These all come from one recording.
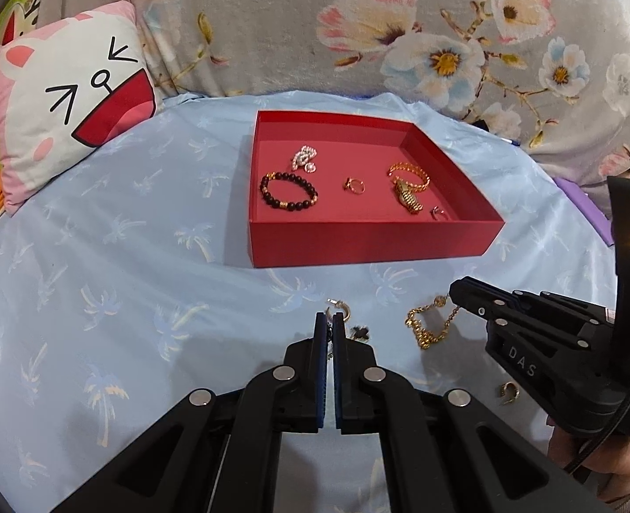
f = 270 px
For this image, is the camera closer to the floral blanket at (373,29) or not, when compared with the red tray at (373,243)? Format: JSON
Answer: {"result": false}
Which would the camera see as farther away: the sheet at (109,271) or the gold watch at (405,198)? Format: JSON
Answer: {"result": "gold watch"}
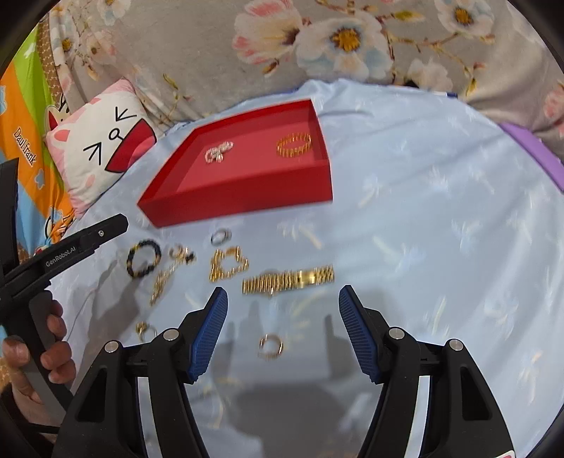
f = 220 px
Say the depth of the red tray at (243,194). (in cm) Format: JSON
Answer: {"result_cm": 22.1}
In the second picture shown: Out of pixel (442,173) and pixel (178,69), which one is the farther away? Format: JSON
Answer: {"result": "pixel (178,69)"}
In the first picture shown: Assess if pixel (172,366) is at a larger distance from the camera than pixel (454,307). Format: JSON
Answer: {"result": false}
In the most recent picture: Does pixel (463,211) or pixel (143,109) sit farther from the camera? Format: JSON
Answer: {"result": "pixel (143,109)"}
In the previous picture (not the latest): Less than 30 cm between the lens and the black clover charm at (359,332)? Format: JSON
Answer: {"result": true}
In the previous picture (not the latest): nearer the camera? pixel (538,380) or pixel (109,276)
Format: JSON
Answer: {"result": "pixel (538,380)"}
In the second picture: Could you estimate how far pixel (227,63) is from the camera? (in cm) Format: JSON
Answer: {"result_cm": 41.0}
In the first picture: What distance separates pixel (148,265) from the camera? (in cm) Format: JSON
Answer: {"result_cm": 20.1}
